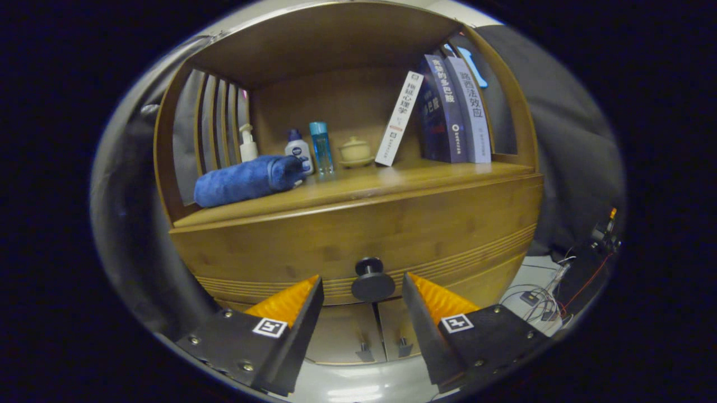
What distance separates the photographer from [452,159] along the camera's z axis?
0.286m

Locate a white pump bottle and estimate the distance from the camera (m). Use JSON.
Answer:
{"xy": [247, 144], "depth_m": 0.356}

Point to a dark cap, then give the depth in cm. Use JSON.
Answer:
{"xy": [293, 134], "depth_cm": 39.4}

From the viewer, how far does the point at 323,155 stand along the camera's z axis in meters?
0.404

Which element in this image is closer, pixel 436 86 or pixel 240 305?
pixel 240 305

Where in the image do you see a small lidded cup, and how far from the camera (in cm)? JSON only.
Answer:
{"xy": [355, 151], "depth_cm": 38.2}

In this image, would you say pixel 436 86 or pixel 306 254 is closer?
pixel 306 254

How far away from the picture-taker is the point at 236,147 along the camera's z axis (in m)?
0.346

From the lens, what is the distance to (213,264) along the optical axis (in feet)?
0.550

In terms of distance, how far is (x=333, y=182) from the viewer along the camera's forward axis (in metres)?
0.241

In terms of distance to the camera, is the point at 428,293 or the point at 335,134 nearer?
the point at 428,293

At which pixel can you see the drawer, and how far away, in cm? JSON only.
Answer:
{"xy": [358, 235], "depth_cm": 16.8}

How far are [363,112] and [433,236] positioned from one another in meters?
0.441

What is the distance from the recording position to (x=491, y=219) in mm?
186

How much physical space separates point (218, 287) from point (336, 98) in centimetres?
56.4

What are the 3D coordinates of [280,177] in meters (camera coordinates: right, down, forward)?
(-0.108, -0.048, 0.219)

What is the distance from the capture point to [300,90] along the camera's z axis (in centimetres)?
40.2

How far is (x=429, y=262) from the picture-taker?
189 mm

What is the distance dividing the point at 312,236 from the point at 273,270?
0.070 meters

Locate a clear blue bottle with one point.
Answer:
[321, 146]

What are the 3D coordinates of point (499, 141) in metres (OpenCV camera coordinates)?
(0.593, -0.338, 0.577)

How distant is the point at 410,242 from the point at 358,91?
1.622 ft

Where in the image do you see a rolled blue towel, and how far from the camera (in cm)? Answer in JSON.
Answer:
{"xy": [246, 179], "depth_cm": 20.6}
